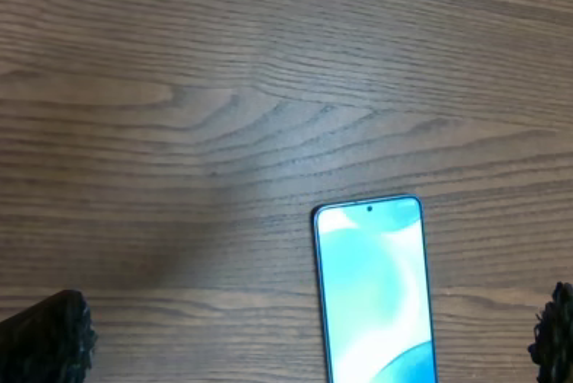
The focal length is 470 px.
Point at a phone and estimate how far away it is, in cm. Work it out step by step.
Position in the image: (370, 230)
Endpoints: (322, 312), (429, 302)
Apparent size = √((429 − 322)² + (312 − 302)²) = 107 px
Real size ≈ 7.4 cm
Depth = focal length × real size ÷ apparent size = 470 × 7.4 ÷ 107 = 32.5 cm
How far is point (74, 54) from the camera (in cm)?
27.3
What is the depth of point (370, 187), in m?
0.32
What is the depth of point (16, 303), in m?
0.26
